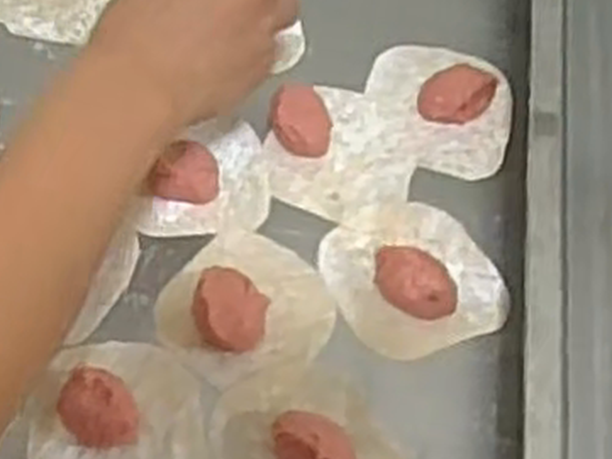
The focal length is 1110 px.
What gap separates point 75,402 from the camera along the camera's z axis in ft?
1.612

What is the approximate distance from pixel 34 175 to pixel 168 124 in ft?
0.277

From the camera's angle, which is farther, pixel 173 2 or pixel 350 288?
pixel 350 288

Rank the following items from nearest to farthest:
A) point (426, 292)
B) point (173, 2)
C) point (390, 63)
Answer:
point (173, 2) < point (426, 292) < point (390, 63)

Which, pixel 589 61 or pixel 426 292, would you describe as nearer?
pixel 426 292

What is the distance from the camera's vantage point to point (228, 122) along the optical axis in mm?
592

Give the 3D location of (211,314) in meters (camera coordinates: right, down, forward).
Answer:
(-0.044, 0.040, 0.517)

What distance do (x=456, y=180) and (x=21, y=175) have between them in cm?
27.2

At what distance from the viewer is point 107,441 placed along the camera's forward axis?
1.611ft

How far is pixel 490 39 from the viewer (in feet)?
2.193

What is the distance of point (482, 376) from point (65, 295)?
232 millimetres

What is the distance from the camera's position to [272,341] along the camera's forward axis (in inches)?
20.90

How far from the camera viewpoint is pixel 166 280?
541 millimetres

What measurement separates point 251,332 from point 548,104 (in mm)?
185

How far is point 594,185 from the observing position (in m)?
0.597

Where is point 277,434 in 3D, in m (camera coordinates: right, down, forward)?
(-0.013, 0.091, 0.496)

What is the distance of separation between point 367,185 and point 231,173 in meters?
0.070

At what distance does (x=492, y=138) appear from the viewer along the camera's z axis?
23.79 inches

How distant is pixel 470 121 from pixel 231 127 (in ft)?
0.416

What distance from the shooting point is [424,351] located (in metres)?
0.542

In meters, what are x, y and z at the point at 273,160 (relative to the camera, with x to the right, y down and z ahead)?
(-0.017, -0.037, 0.587)

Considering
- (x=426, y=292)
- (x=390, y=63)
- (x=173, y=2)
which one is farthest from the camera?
(x=390, y=63)
